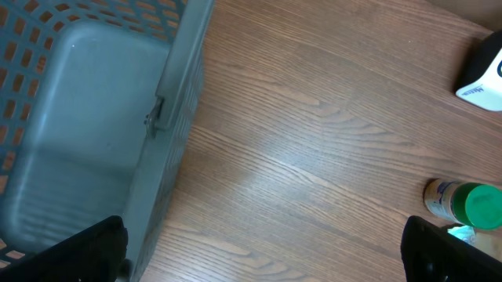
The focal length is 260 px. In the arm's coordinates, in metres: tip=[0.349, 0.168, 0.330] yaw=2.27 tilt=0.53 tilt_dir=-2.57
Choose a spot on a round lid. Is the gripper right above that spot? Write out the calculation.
Round lid: at (483, 200)
Where the gripper would land: (236, 174)
Error right in the image ≈ 0.356 m
Error up in the image ≈ -0.030 m
Image right, in the arm's axes = (cos(yaw), sin(yaw)) = (cos(2.27), sin(2.27)) = (-0.644, 0.765)
Image up, in the arm's axes = (-sin(yaw), cos(yaw)) = (-0.765, -0.644)
Move = error right × image right + error up × image up = 0.356 × (-0.644, 0.765) + (-0.030) × (-0.765, -0.644) = (-0.206, 0.292) m
Target = tip + move = (0.349, 0.168) + (-0.206, 0.292) = (0.143, 0.460) m
Length of the move = √((-0.206)² + 0.292²) = 0.357 m
Lined up (within 0.02 m)? 0.357 ≥ 0.02, so no
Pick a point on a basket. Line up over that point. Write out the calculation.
Basket: at (102, 66)
Where the gripper would land: (236, 174)
Error right in the image ≈ -0.219 m
Error up in the image ≈ 0.172 m
Image right, in the arm's axes = (cos(yaw), sin(yaw)) = (cos(2.27), sin(2.27)) = (-0.644, 0.765)
Image up, in the arm's axes = (-sin(yaw), cos(yaw)) = (-0.765, -0.644)
Move = error right × image right + error up × image up = -0.219 × (-0.644, 0.765) + 0.172 × (-0.765, -0.644) = (0.009, -0.278) m
Target = tip + move = (0.349, 0.168) + (0.009, -0.278) = (0.358, -0.110) m
Length of the move = √(0.009² + (-0.278)²) = 0.278 m
Lined up to begin with (within 0.02 m)? 0.278 ≥ 0.02, so no
